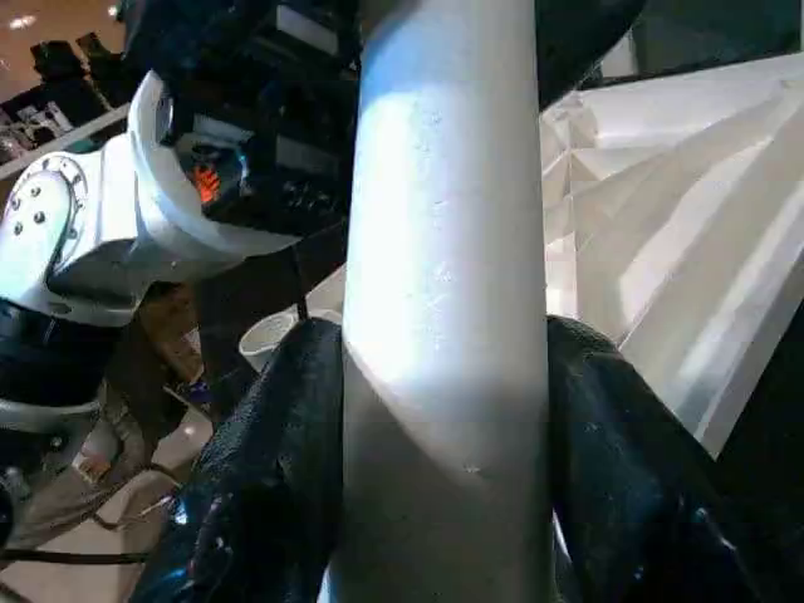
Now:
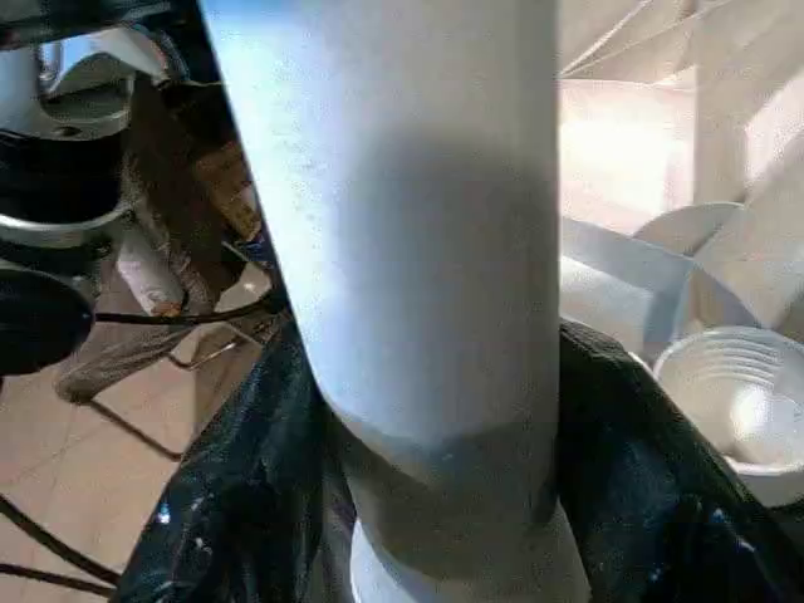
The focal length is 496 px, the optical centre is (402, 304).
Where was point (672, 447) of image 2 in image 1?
on the gripper
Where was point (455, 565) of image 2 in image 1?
out of view
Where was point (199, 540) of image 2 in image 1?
on the gripper
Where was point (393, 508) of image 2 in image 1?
on the gripper
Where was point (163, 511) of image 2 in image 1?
on the gripper
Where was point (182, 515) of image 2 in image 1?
on the gripper
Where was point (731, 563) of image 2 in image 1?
on the gripper
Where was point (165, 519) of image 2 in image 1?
on the gripper
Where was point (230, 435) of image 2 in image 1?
on the gripper
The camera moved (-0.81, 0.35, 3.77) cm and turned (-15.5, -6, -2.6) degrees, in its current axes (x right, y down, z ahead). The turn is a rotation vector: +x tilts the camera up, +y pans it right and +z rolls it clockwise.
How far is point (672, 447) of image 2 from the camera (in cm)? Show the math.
Same point in image 1: it moves with the camera, so can't triangulate
Estimated depth ≈ 5.8 cm
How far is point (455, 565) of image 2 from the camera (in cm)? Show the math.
Same point in image 1: out of view, so can't triangulate
Estimated depth ≈ 7.8 cm
